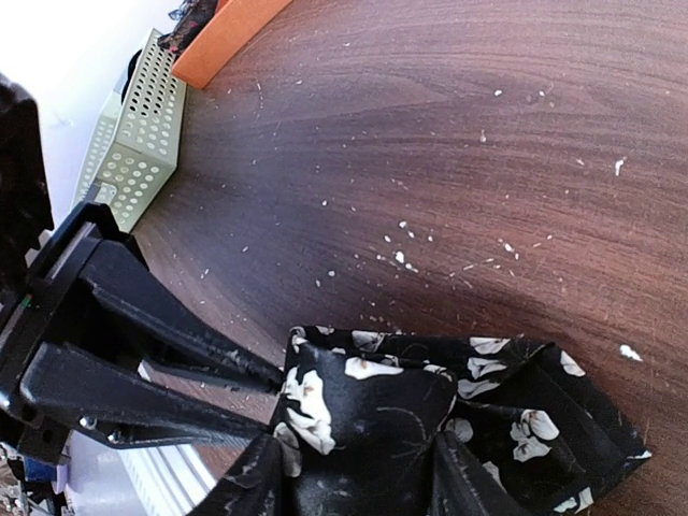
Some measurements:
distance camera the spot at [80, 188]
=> ~17.1in
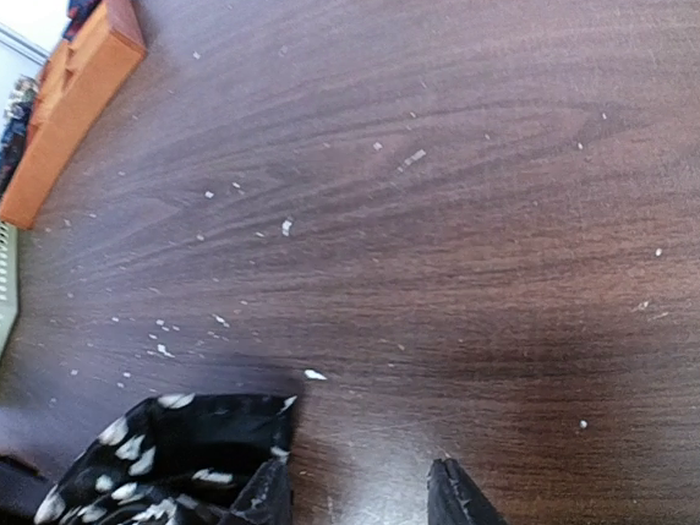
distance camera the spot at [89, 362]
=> ~9.9in
